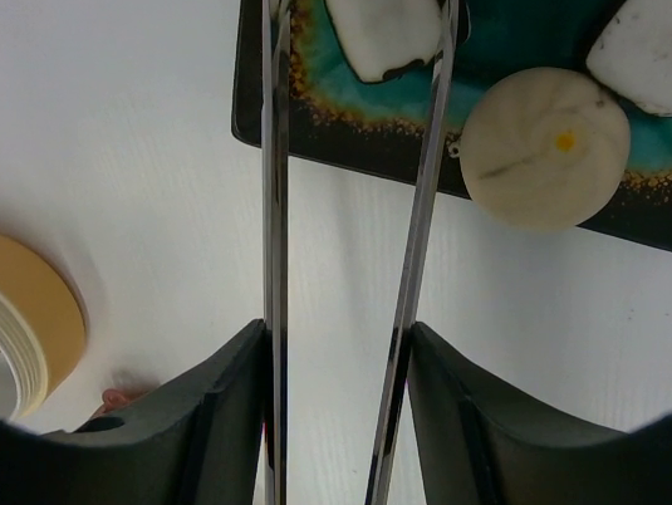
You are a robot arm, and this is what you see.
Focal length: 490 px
- 7 inches: is the surface at (x=359, y=460) farther than that from the camera?
- yep
- In the actual world, the surface at (x=477, y=222) is how far from the surface at (x=344, y=94)? No need to be exact. Don't use digits.
- three inches
- Would you say the surface at (x=477, y=222) lies more than 20 inches from where the camera is?
- nope
- What's the distance from my viewpoint to the surface at (x=189, y=38)? No need to be exact. Don't use digits.
- nine inches
- how far away is the surface at (x=344, y=94) from the camera in this shot
No need to be exact. Don't use digits.
- eight inches
